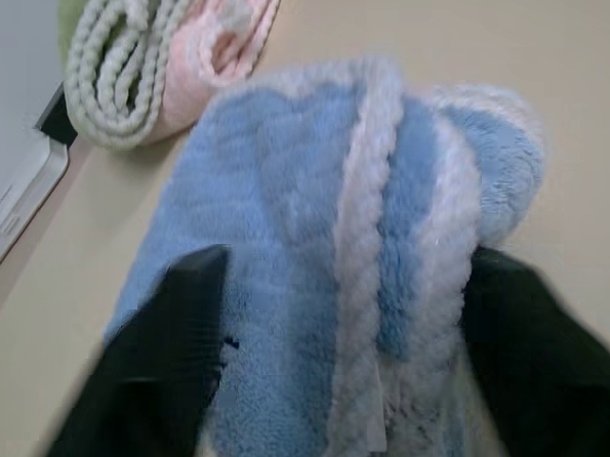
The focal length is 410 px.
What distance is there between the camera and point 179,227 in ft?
0.467

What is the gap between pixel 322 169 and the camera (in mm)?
87

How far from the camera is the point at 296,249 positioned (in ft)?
0.292

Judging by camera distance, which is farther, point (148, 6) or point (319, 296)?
point (148, 6)

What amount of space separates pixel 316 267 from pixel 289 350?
0.019 m

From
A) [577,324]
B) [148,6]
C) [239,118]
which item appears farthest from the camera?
[148,6]

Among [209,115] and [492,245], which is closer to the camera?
[492,245]

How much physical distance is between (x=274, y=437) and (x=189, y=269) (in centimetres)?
3.8

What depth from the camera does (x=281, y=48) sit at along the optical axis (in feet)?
0.848

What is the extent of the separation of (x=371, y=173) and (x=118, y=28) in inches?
10.01

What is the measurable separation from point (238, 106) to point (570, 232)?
0.107 meters

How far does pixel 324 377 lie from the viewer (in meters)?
0.075

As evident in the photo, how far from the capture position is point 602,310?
0.302ft

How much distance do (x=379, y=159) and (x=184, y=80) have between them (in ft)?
0.720

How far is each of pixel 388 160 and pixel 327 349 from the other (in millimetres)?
39

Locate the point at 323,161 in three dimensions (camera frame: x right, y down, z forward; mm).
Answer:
(4, -15, 88)

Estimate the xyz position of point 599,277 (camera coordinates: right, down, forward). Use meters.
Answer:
(0.069, 0.011, 0.096)

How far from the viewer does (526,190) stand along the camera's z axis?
0.088 metres

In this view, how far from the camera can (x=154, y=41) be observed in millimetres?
261

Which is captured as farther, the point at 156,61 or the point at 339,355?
the point at 156,61

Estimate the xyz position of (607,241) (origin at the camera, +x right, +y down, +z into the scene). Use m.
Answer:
(0.073, 0.003, 0.098)

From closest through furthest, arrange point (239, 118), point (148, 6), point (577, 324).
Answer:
point (577, 324)
point (239, 118)
point (148, 6)

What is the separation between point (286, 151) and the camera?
105mm
